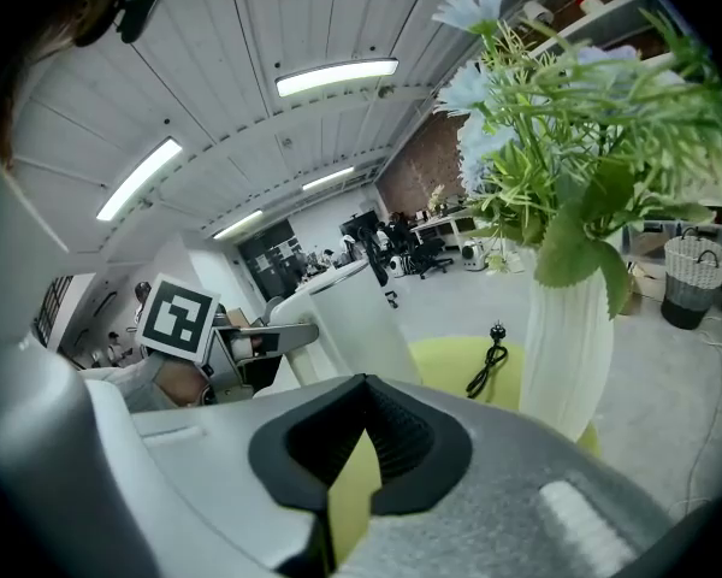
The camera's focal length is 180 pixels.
The spot at pixel x=343, y=195 is at a depth of 4.55 metres.
The spot at pixel x=333, y=139 is at a depth of 2.68 metres.
The spot at pixel x=386, y=313 is at a depth of 0.28 metres.
The spot at pixel x=243, y=184 is at a depth of 2.72 metres.
The spot at pixel x=260, y=284 is at a depth of 4.54 metres.
